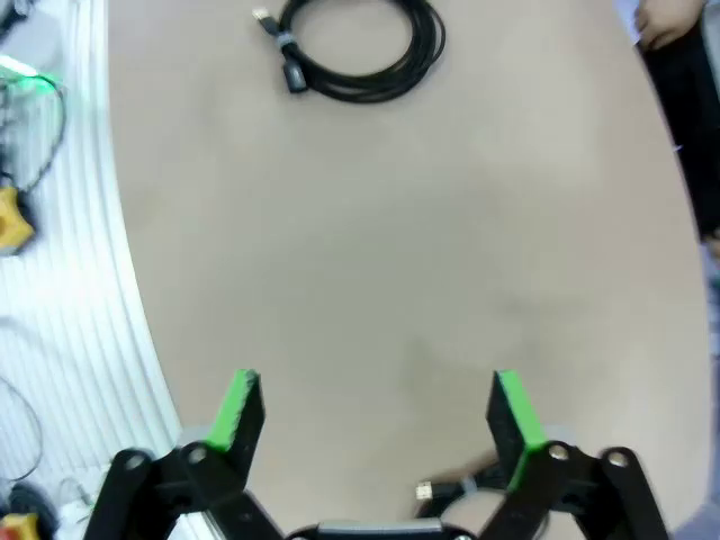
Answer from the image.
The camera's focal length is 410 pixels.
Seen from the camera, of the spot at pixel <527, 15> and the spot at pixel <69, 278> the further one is the spot at pixel <69, 278>.
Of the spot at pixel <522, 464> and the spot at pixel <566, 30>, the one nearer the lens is the spot at pixel <522, 464>.
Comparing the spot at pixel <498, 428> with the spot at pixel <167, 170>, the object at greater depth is the spot at pixel <167, 170>.
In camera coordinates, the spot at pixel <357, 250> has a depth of 34.4 centimeters.
